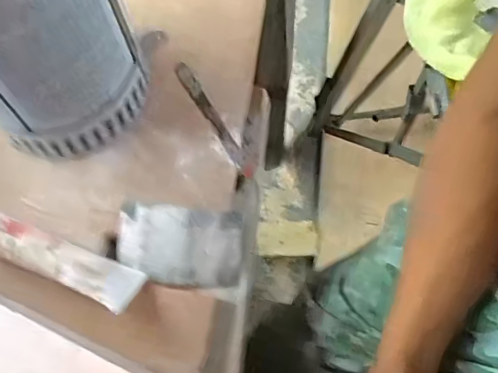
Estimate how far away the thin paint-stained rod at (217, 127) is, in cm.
51.8
